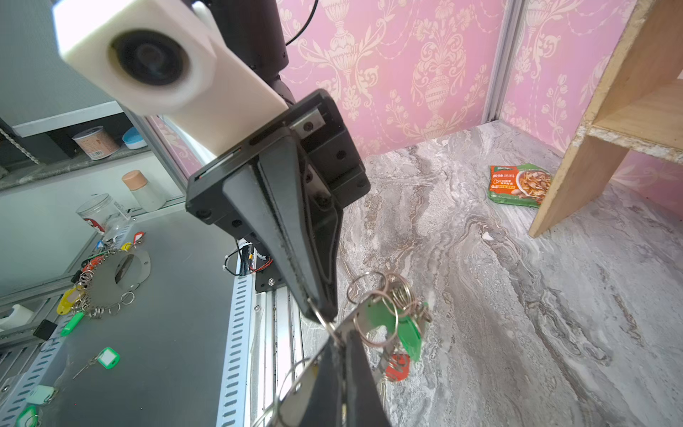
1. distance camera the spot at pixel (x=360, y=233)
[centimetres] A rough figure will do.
About 54 centimetres.
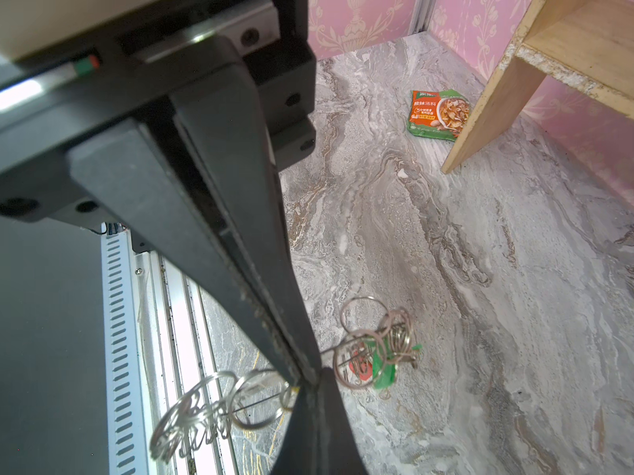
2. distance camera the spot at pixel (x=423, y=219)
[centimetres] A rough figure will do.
About 45 centimetres.
